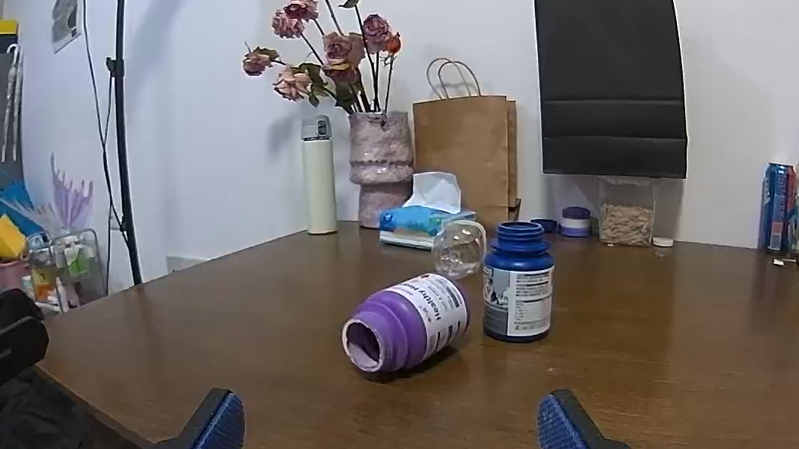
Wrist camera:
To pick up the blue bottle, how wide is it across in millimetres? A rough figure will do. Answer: around 61 mm
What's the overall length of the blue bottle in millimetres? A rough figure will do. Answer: around 106 mm
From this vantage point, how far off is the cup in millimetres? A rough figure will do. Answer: around 579 mm
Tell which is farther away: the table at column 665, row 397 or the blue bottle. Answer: the blue bottle
